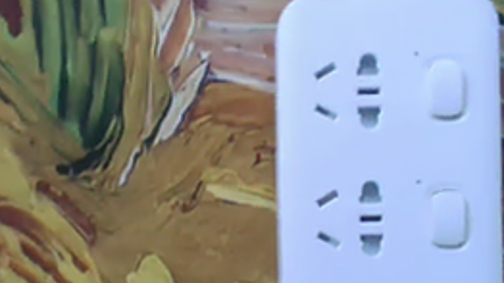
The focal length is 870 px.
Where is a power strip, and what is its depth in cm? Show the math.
Location: (389, 176)
Endpoints: (280, 232), (501, 227)
Size in pixels = sqrt((501 - 280)^2 + (232 - 227)^2) = 221 px
Actual size ≈ 7.3 cm
Distance from the camera = focal length * actual size / size in pixels = 870 * 7.3 / 221 = 28.7 cm
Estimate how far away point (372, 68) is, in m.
0.286
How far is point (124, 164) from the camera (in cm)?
31.3
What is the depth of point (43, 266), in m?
0.312
